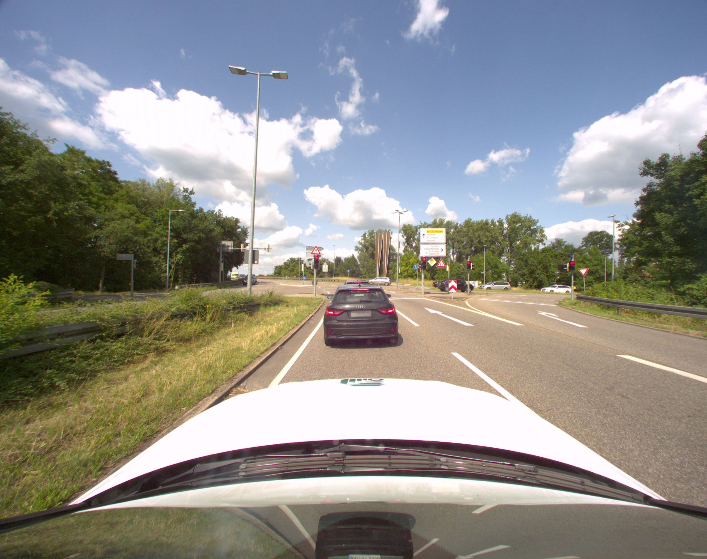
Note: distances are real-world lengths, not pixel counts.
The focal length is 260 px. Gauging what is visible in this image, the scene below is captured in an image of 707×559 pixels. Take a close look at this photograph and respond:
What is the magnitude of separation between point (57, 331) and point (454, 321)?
9.37 m

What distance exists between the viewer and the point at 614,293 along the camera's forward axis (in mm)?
13195

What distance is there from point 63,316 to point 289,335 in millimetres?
4104

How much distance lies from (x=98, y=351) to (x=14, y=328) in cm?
99

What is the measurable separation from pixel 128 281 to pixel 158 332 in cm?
2650

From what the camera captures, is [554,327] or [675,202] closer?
[554,327]

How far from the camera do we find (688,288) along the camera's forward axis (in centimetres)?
1432

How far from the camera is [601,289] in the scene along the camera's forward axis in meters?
15.8

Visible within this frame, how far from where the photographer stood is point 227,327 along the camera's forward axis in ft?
23.0

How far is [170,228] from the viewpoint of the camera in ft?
100

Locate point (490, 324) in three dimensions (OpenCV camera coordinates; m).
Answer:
(4.33, 1.50, 8.66)

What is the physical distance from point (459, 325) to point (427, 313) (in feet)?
9.40

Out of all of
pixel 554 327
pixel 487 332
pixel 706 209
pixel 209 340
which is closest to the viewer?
pixel 209 340

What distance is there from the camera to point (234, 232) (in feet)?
148

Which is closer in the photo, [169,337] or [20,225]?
[169,337]

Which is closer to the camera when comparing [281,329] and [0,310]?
[0,310]

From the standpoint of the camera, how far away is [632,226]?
104 feet

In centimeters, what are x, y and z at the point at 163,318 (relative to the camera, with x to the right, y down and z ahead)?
(-366, 75, 498)

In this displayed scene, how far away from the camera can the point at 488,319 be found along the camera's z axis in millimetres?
9641

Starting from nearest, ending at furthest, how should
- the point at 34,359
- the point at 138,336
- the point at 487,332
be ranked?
the point at 34,359 < the point at 138,336 < the point at 487,332

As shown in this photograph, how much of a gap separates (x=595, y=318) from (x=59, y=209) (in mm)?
26815

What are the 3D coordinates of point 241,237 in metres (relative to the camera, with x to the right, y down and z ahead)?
(-20.14, -6.96, 45.72)

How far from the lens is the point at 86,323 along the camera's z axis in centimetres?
402
